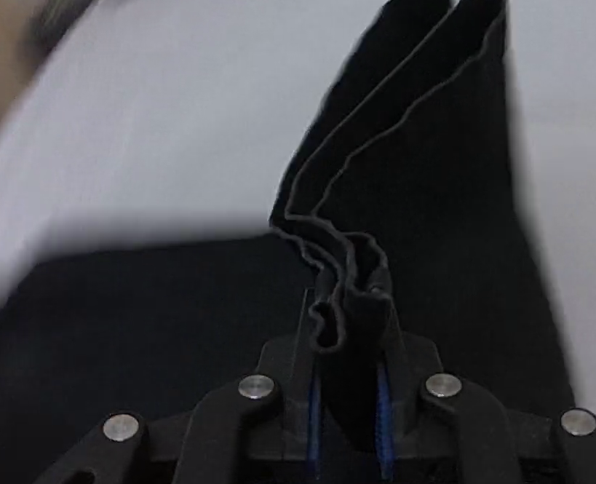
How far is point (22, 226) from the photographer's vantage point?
0.451 meters

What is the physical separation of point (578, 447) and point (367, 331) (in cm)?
5.0

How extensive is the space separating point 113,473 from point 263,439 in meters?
0.027

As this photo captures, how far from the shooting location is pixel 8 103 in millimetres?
1468

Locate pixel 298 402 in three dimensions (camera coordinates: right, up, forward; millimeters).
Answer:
(0, -31, 83)

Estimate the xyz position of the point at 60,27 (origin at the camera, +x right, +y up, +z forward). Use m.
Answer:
(-1.073, 0.885, 1.611)

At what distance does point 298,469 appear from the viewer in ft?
0.236

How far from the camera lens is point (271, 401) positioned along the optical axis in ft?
0.265

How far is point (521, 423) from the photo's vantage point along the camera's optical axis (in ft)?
0.236

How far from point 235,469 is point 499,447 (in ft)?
0.138

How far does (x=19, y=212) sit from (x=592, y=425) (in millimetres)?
568

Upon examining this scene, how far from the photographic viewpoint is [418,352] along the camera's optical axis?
9.4 cm

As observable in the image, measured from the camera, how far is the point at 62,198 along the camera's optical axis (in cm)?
45.5

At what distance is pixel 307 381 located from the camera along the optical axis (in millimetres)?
88

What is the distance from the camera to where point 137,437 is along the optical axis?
0.233 ft

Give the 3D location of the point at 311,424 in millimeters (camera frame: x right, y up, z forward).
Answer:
(2, -34, 78)
